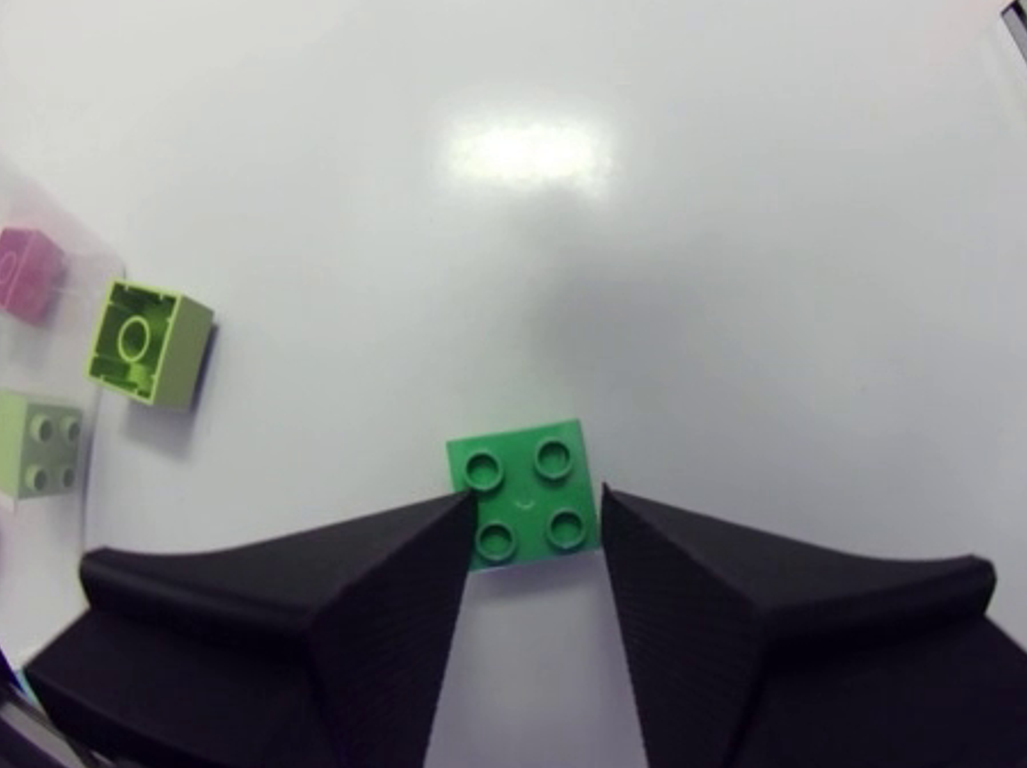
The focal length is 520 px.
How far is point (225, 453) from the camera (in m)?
0.131
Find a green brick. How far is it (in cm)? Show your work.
Pixel: (524, 465)
Opposite edges: (513, 432), (534, 559)
Apparent span = sqrt((534 - 513)^2 + (559 - 432)^2) = 129 px
True span: about 2.9 cm
Distance = focal length * true span / apparent span = 520 * 2.9 / 129 = 11.7 cm
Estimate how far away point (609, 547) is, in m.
0.102
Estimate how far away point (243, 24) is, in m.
0.155
